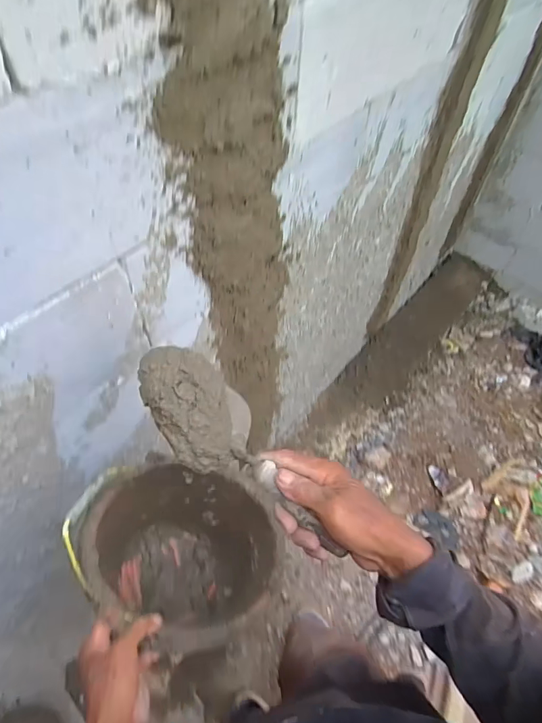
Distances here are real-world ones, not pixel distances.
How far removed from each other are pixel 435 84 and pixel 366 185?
0.294m

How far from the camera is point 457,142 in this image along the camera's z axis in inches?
56.28

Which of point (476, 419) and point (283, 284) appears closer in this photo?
point (283, 284)

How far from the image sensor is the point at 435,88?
101.1cm

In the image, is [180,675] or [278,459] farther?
[180,675]

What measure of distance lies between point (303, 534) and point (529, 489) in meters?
1.575

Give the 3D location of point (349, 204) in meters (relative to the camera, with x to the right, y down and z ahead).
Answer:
(0.190, -0.379, 0.989)

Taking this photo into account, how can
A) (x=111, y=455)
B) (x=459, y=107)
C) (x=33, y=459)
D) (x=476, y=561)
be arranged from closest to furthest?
(x=33, y=459), (x=111, y=455), (x=459, y=107), (x=476, y=561)

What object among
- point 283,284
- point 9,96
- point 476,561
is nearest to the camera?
point 9,96

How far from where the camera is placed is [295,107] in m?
0.641

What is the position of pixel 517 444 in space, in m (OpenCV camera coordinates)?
(1.030, 0.349, 1.716)

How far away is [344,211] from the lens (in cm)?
98.4

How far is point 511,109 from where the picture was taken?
5.549 feet

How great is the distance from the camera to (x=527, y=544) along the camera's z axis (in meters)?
1.488

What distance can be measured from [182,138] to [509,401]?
6.061 feet

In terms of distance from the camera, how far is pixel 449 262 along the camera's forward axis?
230.3cm

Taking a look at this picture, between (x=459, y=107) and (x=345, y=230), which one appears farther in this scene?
(x=459, y=107)

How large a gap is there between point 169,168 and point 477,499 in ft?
5.242

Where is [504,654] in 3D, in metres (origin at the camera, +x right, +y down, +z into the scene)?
(0.208, 0.261, 0.366)

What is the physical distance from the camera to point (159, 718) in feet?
3.934

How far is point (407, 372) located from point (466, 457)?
1.431ft

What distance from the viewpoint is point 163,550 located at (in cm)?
76.2

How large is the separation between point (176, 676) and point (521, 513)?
1333mm
